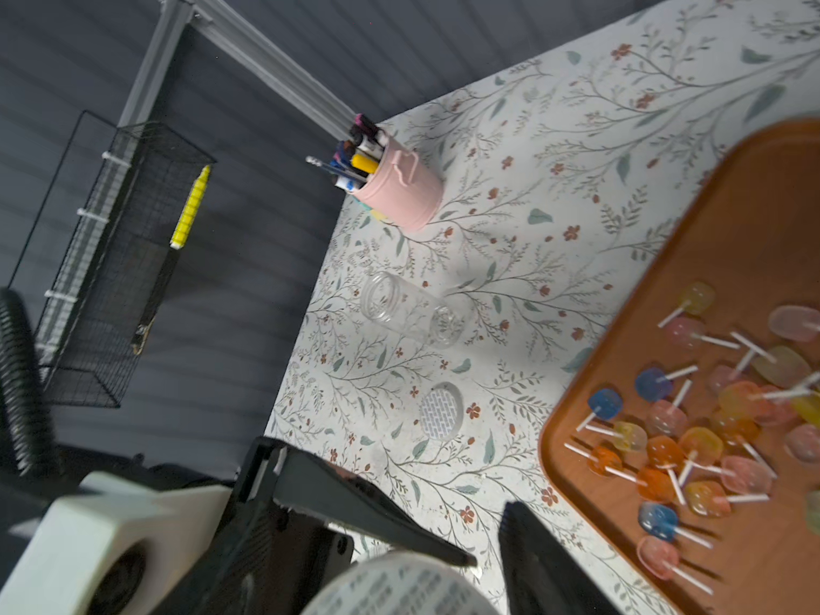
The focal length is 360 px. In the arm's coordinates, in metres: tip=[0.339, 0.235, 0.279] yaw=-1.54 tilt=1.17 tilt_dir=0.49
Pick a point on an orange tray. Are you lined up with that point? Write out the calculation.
Orange tray: at (801, 225)
Going straight down, the gripper lands at: (657, 532)
Gap right in the picture ≈ 0.136 m
Gap up in the picture ≈ 0.169 m
Picture right, in the arm's axes = (cos(yaw), sin(yaw)) = (cos(-1.54), sin(-1.54)) = (0.031, -1.000)
Picture up, in the arm's axes = (-sin(yaw), cos(yaw)) = (1.000, 0.031)
Move = gap right × picture right + gap up × picture up = 0.136 × (0.031, -1.000) + 0.169 × (1.000, 0.031) = (0.173, -0.131) m
Goal = tip + move = (0.339, 0.235) + (0.173, -0.131) = (0.512, 0.104) m
Length of the move = √(0.173² + (-0.131)²) = 0.217 m
Lined up (within 0.02 m)? 0.217 ≥ 0.02, so no
